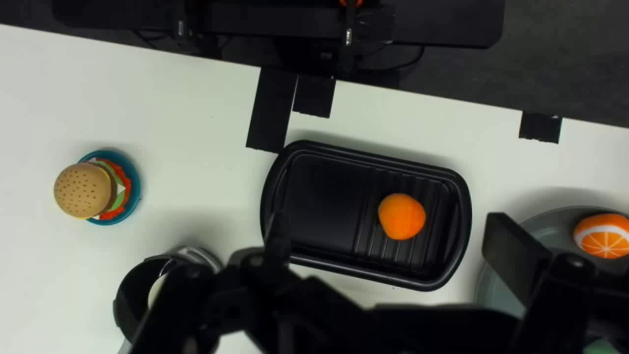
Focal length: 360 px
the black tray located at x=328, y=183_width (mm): 157
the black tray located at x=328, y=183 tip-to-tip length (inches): 10.5
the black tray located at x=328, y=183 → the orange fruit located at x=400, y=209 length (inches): 4.0
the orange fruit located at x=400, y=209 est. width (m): 0.054
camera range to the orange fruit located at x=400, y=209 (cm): 43.7
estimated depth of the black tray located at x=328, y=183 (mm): 479
